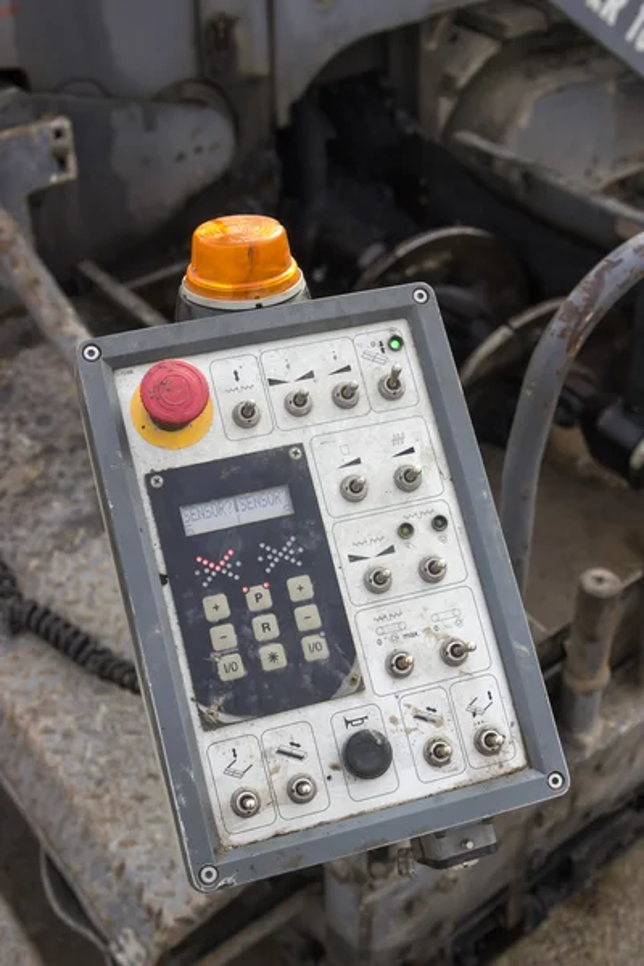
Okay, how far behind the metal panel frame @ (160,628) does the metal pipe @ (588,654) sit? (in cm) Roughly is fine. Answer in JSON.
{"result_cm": 32}
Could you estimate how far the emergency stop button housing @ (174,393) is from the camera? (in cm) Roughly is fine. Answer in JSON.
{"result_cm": 94}
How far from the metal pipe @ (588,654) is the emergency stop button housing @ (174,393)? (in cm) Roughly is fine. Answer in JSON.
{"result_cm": 45}
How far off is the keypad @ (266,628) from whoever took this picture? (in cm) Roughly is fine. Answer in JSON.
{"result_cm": 94}
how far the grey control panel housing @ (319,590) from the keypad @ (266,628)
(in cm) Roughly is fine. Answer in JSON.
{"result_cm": 4}
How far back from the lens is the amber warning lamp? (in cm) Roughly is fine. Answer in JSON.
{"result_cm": 99}
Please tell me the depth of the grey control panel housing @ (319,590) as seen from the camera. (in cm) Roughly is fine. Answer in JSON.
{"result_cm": 95}
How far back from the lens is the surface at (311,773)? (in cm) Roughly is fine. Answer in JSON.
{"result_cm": 93}
